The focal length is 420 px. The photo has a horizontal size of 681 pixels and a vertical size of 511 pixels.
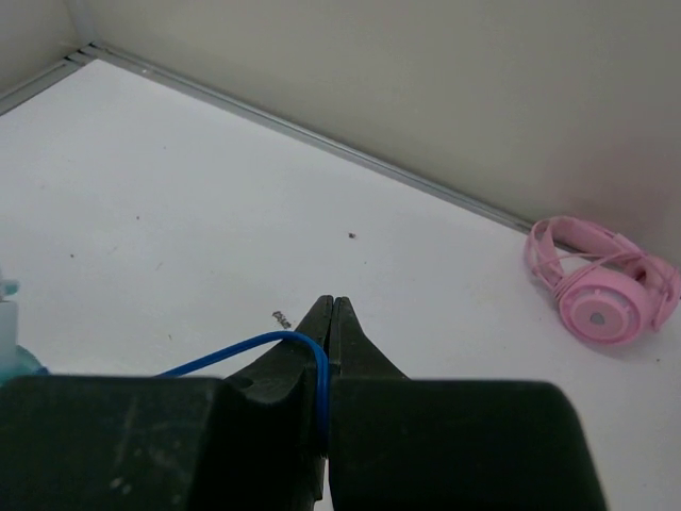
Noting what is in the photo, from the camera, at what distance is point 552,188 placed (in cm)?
64.0

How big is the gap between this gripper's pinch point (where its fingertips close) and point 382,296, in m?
0.418

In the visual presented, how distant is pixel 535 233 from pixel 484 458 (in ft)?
2.170

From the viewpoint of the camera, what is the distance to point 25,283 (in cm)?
49.1

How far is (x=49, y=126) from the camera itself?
25.34 inches

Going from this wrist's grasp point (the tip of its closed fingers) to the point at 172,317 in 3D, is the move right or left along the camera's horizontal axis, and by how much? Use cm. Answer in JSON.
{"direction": "left", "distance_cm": 20.6}

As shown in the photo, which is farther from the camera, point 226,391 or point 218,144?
point 218,144

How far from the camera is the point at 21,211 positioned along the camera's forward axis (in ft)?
1.794

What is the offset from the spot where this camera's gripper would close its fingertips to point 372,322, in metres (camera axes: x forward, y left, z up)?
(0.389, -0.035, -0.070)

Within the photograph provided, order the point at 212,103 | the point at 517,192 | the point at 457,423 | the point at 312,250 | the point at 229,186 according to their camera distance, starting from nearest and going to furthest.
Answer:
the point at 457,423, the point at 312,250, the point at 229,186, the point at 517,192, the point at 212,103

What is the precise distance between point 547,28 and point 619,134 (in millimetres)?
172

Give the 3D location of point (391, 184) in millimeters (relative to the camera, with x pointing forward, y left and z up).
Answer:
(689, -68, 111)

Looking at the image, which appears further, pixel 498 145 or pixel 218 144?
pixel 218 144

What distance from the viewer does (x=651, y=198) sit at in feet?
1.922

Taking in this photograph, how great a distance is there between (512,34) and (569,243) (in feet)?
1.069

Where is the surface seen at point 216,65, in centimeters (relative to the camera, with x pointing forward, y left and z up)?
(73.4, 23.6, 33.1)

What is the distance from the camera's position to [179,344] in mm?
481

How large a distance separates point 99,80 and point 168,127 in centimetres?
17.5

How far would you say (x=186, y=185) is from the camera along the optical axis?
0.618 metres

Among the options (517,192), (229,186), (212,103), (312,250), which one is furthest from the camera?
(212,103)

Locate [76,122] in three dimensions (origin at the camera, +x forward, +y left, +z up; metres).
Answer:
(0.656, 0.435, 0.206)

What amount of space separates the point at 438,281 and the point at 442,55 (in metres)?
0.308

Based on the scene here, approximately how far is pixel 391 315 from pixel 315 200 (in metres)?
0.215

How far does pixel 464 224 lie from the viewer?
0.664 m

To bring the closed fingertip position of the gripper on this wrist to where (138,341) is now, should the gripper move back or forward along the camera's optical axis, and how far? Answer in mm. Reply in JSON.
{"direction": "forward", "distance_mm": 326}

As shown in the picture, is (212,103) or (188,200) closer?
(188,200)

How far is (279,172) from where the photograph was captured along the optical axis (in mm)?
664
